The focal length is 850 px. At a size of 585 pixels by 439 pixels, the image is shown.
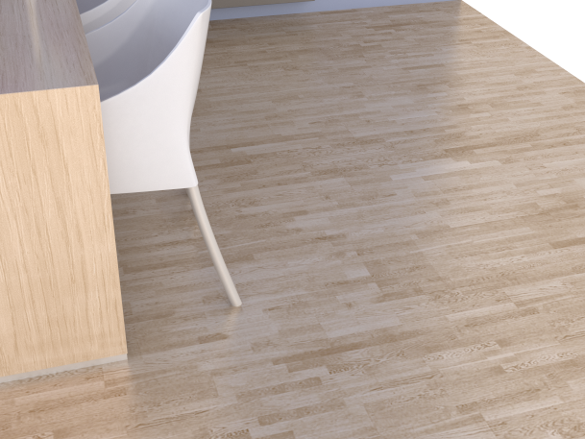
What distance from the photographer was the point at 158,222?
102 inches

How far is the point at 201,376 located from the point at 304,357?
255 millimetres

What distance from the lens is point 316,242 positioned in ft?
8.24

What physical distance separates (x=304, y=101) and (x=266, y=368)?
1.54 m

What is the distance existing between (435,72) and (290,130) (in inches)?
33.3

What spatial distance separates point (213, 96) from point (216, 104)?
8 cm

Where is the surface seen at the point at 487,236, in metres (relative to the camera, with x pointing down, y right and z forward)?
(0.05, 0.58, 2.55)

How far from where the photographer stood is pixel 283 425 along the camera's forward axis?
1.90 meters

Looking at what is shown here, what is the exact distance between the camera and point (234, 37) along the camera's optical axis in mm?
3937

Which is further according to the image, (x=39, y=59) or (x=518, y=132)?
(x=518, y=132)

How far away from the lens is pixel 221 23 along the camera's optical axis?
4100 mm

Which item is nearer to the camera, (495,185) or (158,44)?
(158,44)

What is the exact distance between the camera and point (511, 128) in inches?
125

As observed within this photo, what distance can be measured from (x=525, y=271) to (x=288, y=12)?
2.28 m

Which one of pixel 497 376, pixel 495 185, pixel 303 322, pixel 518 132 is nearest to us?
pixel 497 376

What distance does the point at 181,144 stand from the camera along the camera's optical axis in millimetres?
1991

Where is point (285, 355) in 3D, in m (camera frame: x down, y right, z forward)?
(0.33, -0.02, 2.09)

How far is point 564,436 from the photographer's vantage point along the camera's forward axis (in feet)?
6.17

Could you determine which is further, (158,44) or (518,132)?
(518,132)

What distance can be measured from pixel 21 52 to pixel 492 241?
4.71 feet

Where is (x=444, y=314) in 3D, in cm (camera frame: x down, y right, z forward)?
(25, 40, 224)

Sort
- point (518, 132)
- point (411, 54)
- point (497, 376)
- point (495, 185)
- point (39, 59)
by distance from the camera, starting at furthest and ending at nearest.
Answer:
point (411, 54), point (518, 132), point (495, 185), point (497, 376), point (39, 59)

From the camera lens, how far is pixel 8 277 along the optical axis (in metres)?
1.86
